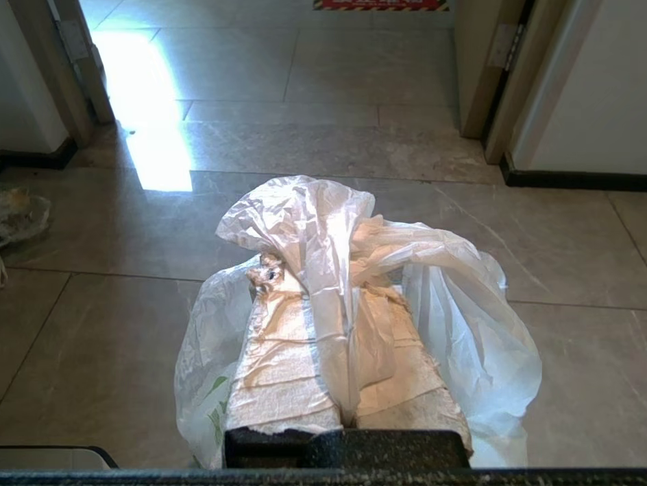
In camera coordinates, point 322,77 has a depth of 161 cm.
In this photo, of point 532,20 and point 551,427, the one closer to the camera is point 551,427.
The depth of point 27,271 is 95 cm.
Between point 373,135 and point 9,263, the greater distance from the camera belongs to point 373,135.
